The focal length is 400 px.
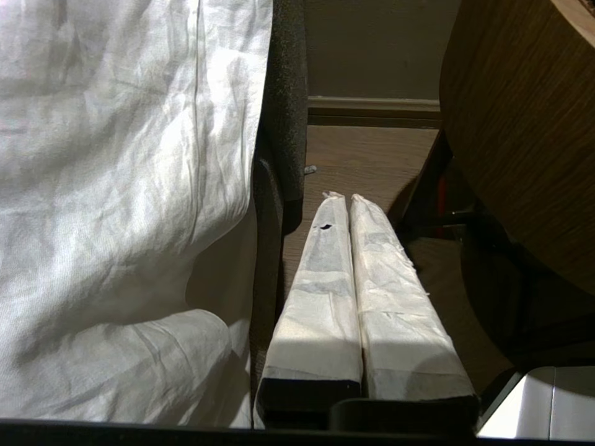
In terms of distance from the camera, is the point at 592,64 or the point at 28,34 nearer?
the point at 28,34

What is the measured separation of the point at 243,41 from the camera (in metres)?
0.221

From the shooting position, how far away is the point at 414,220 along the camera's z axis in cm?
72.9

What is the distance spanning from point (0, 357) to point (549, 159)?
0.275 metres

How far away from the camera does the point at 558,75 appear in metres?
0.203

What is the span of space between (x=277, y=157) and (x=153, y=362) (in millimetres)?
412

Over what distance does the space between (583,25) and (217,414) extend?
31.1cm

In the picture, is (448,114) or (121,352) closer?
(121,352)

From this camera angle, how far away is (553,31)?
0.198 m

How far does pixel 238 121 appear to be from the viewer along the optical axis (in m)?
0.222

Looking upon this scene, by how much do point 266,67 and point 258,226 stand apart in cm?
25.9

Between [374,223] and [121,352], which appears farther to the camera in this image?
[121,352]

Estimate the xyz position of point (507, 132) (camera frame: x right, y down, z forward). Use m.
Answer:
(0.137, -0.059, 0.259)

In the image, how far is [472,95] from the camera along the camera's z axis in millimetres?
287

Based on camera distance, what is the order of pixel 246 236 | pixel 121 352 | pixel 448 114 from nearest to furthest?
pixel 121 352
pixel 448 114
pixel 246 236

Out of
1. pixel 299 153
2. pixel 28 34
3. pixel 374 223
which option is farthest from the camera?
pixel 299 153

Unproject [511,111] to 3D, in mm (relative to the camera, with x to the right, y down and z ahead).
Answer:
(134, -69, 247)

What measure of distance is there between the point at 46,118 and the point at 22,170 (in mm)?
21

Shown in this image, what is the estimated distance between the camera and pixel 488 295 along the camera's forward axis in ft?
2.378

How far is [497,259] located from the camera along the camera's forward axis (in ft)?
2.429

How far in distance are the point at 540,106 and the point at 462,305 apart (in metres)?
0.570

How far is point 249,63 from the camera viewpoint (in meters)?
0.224

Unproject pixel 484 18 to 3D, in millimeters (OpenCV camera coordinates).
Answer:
(120, -131, 254)
